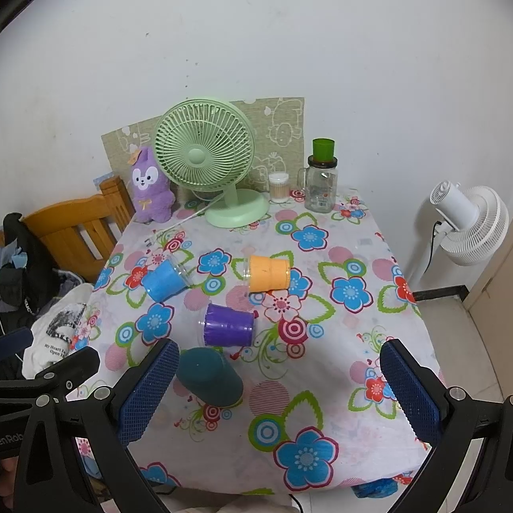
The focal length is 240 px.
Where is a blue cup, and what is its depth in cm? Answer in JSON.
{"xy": [165, 281], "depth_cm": 41.6}
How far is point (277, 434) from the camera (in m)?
0.280
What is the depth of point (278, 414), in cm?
30.2
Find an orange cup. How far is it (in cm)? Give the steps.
Position in the image: (264, 274)
Edge pixels: (244, 273), (289, 273)
Size in pixels = 289 - 244 = 45 px
Actual size ≈ 7.8 cm
Depth = focal length × actual size / size in pixels = 240 × 7.8 / 45 = 41.6 cm
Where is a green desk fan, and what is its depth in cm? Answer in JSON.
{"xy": [202, 140], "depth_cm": 39.3}
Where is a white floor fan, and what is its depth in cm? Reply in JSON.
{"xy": [473, 230], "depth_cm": 56.3}
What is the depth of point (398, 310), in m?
0.405
